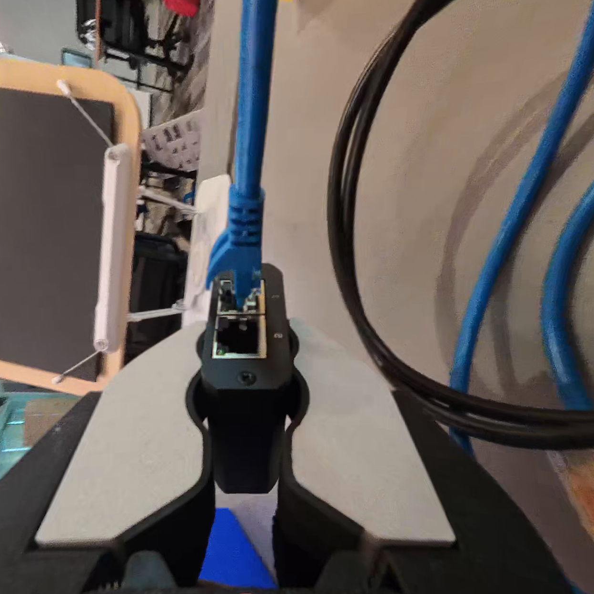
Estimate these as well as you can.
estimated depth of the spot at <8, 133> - 39 centimetres
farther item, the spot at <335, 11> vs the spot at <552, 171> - the spot at <335, 11>
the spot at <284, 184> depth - 34 centimetres
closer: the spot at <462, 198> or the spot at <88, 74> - the spot at <462, 198>
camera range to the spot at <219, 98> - 54 centimetres
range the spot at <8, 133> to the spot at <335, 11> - 33 centimetres
